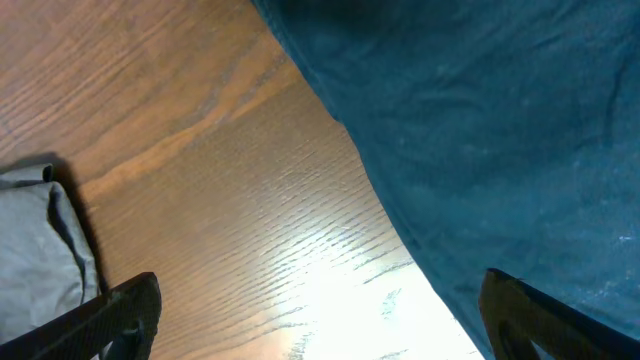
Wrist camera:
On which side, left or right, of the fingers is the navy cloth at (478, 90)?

Right.

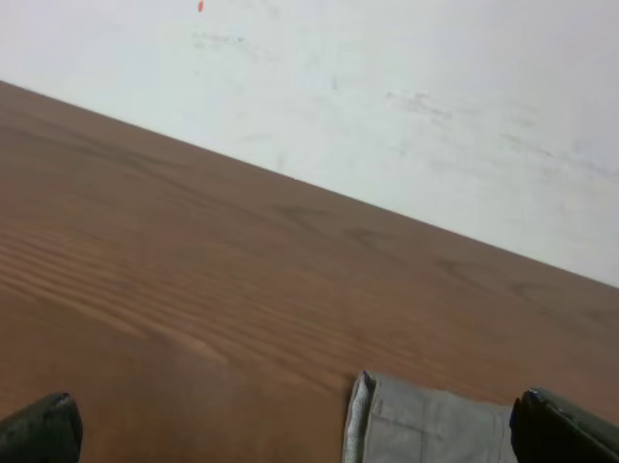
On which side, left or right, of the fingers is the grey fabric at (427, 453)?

Right.

